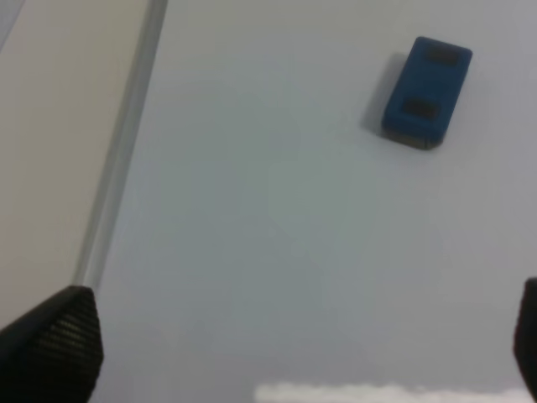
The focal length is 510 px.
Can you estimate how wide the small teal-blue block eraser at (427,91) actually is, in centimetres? 5.3 cm
